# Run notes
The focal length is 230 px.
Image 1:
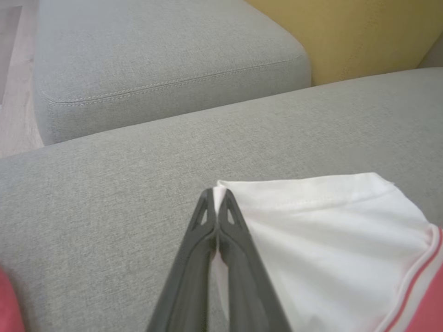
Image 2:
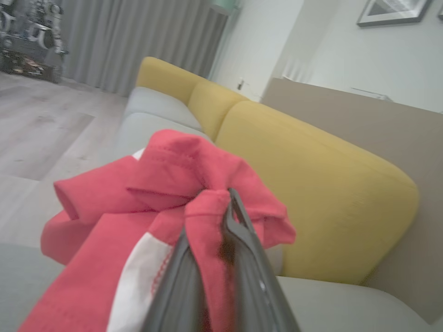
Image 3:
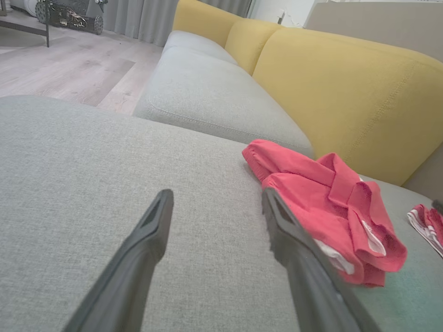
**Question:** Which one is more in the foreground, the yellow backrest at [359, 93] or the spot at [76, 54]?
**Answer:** The yellow backrest at [359, 93]

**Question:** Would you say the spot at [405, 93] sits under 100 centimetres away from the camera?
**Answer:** Yes

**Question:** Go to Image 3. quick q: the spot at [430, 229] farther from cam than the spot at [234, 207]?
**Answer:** Yes

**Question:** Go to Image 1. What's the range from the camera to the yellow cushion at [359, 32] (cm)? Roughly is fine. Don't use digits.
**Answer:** Forty-six centimetres

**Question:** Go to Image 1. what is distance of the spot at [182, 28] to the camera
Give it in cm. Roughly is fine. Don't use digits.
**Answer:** Forty-four centimetres

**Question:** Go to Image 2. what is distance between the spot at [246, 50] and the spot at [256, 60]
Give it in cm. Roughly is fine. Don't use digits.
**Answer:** Thirty-six centimetres

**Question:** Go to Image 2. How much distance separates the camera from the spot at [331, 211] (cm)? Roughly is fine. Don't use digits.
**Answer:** Sixty-four centimetres

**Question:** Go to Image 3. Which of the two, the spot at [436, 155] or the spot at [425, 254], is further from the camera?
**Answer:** The spot at [436, 155]

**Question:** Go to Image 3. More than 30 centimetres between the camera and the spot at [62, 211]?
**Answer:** No

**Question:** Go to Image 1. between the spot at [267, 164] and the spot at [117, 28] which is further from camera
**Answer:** The spot at [117, 28]

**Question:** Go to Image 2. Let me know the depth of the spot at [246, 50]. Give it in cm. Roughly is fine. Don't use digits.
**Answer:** Two hundred thirty-five centimetres

